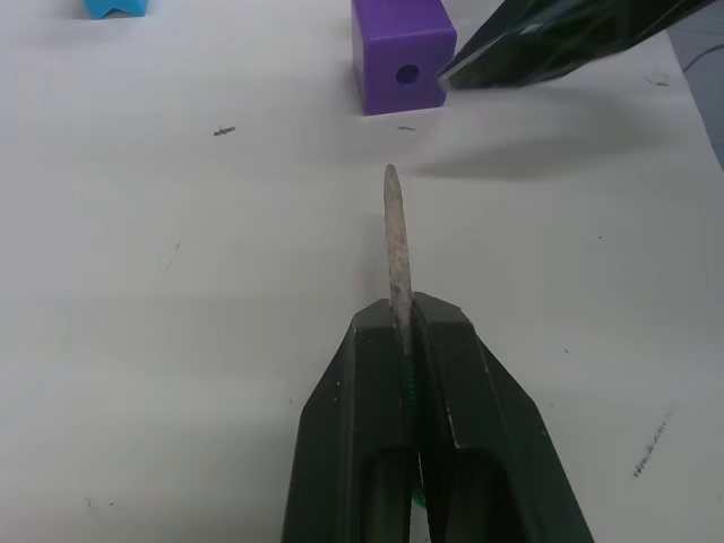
1. Give the depth of the purple block near (402, 68) relative to the camera. Round it.
Looks like 14 centimetres.
2. What is the depth value of the spot at pixel (533, 378)? Round it.
It's 11 centimetres away.
3. Could you estimate how far the spot at pixel (367, 221) is from the camera? Round it.
Approximately 13 centimetres.
4. Can you tell if the spot at pixel (476, 269) is more than 20 centimetres away from the camera? Reply YES or NO.
NO.
5. From where this photo was taken, how far away is the spot at pixel (648, 140)? Round it.
The camera is 14 centimetres from the spot at pixel (648, 140).
6. How far does the spot at pixel (395, 221) lie from the point of view of this shot? Round it.
About 11 centimetres.
7. Please report the distance between the lens and the spot at pixel (213, 482). Round it.
It's roughly 10 centimetres from the lens.
